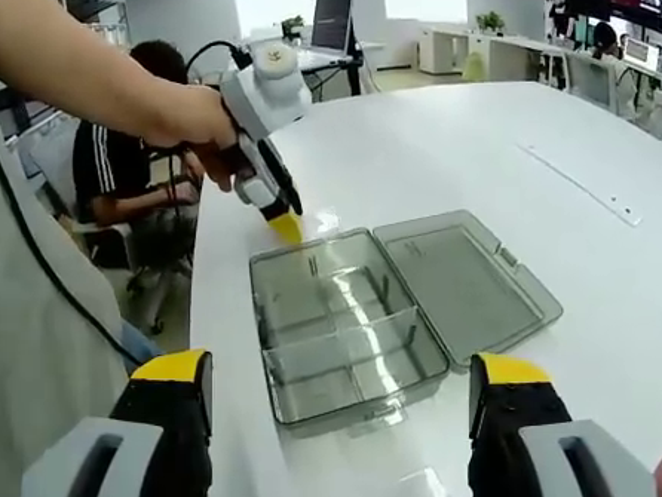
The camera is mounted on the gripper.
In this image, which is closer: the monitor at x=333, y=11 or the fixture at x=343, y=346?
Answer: The fixture.
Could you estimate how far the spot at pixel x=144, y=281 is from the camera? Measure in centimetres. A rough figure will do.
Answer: 134 cm.
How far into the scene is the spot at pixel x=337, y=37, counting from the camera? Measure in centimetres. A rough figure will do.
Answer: 80 cm.
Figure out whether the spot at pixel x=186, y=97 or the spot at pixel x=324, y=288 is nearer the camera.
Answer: The spot at pixel x=186, y=97.
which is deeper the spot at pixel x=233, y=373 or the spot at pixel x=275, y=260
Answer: The spot at pixel x=275, y=260.
